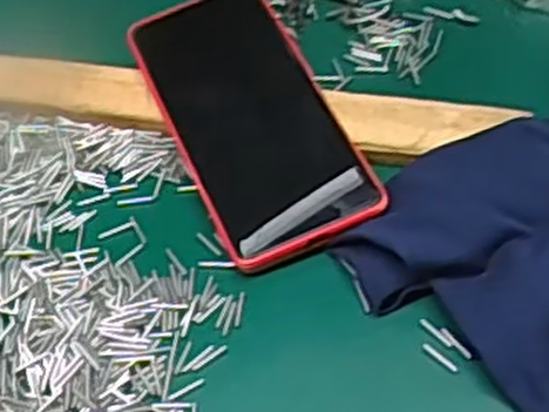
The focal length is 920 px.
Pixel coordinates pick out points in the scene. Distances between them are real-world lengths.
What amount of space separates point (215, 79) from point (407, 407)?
0.191 meters

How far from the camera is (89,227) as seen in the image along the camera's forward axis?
448mm

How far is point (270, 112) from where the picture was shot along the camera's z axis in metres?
0.455

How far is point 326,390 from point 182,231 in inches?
4.23

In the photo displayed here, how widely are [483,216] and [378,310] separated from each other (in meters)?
0.060

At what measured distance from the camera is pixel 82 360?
0.392m

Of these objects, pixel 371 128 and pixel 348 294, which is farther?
pixel 371 128

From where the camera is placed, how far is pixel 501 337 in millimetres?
385

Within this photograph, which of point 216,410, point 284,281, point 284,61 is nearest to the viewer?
point 216,410

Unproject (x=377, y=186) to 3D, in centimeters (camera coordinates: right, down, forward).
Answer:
(4.7, -0.9, 43.0)

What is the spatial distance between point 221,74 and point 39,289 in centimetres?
14.3

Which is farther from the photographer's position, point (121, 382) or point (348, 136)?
point (348, 136)

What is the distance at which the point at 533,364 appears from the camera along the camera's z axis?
37.6 cm

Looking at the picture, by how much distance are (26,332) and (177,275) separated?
0.074 m

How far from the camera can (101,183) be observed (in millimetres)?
464

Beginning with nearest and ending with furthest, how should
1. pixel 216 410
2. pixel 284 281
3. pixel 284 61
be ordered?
1. pixel 216 410
2. pixel 284 281
3. pixel 284 61

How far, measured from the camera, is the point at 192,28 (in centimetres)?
48.9

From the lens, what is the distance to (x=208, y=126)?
0.454 metres

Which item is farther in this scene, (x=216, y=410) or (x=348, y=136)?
(x=348, y=136)

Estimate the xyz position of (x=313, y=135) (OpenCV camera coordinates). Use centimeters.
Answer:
(1.8, -3.3, 44.4)

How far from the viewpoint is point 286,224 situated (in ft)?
1.382

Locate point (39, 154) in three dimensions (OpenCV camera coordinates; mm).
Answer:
(-122, -27, 470)

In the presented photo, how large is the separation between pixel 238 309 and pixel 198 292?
0.067 ft
